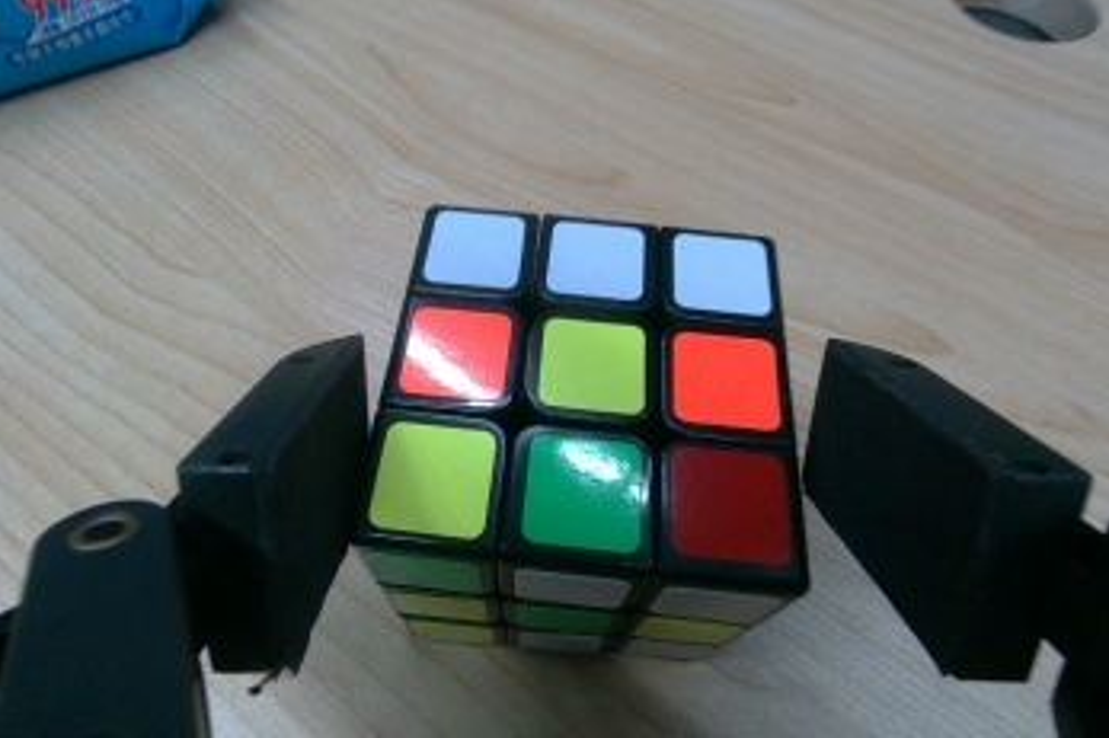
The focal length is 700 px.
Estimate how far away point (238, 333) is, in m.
0.165
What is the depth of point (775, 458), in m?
0.080
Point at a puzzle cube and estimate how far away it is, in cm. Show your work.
Position in the image: (580, 525)
Edge pixels: (378, 418), (792, 453)
Size in pixels = √((792 - 378)² + (453 - 418)²) = 415 px
Physical size ≈ 4.9 cm
Distance = focal length · physical size / size in pixels = 700 · 4.9 / 415 = 8.3 cm
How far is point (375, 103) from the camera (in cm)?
21.1
